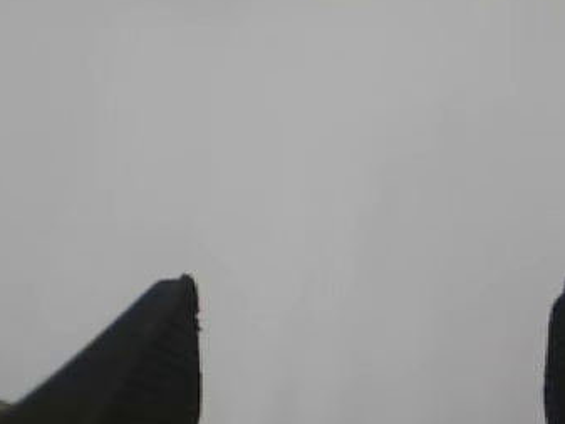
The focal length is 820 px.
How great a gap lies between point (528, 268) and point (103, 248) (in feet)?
0.645

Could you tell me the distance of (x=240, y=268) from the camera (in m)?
0.385

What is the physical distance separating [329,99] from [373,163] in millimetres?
48

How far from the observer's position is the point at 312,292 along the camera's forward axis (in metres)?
0.374

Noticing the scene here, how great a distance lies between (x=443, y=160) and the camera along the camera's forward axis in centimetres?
40.5

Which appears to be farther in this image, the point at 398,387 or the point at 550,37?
the point at 550,37

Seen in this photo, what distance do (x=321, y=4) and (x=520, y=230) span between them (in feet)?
0.607

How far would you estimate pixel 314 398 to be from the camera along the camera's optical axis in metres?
0.348

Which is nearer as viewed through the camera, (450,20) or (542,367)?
(542,367)

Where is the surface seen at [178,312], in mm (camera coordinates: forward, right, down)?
(110, -13, 13)

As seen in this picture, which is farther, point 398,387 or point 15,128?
point 15,128

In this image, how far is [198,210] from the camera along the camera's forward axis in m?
0.405

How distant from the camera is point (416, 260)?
37.6 centimetres

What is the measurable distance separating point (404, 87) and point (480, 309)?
133mm

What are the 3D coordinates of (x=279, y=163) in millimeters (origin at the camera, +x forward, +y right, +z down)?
(414, -2, -24)

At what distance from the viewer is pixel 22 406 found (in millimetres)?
90

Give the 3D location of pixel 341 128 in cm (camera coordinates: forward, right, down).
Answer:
(42.3, 3.0, -4.3)

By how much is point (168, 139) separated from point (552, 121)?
0.198 meters

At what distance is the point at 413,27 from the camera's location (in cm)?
45.7

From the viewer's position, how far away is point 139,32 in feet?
1.561

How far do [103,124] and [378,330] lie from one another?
0.184m
